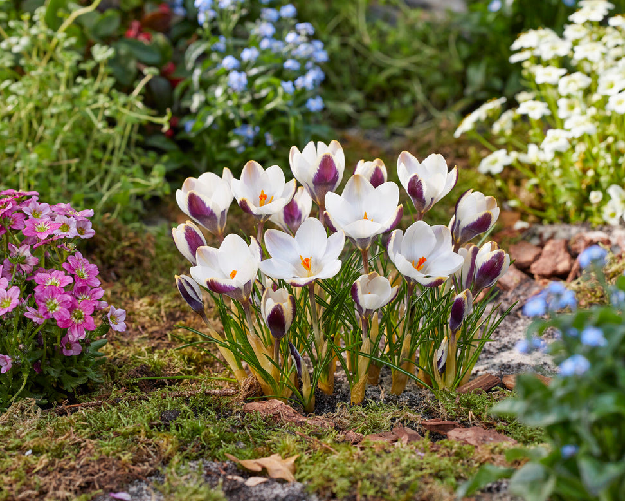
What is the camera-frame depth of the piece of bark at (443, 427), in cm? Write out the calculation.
Edge pixels: (423, 420), (458, 427)
Physical size across the view: about 2.2 cm
Size in pixels = sqrt((458 - 423)^2 + (427 - 420)^2) = 36 px
Focal length: about 1610 px
Distance = focal length * physical size / size in pixels = 1610 * 2.2 / 36 = 98.4 cm
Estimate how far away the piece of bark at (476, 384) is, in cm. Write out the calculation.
Edge pixels: (462, 393), (496, 375)
Physical size across the view: about 2.6 cm
Size in pixels = sqrt((496 - 462)^2 + (393 - 375)^2) = 38 px
Distance = focal length * physical size / size in pixels = 1610 * 2.6 / 38 = 110.2 cm
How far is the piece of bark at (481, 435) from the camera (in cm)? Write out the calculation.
Edge pixels: (448, 439), (513, 439)
Physical size across the view: about 4.0 cm
Size in pixels = 513 - 448 = 65 px
Distance = focal length * physical size / size in pixels = 1610 * 4.0 / 65 = 99.1 cm
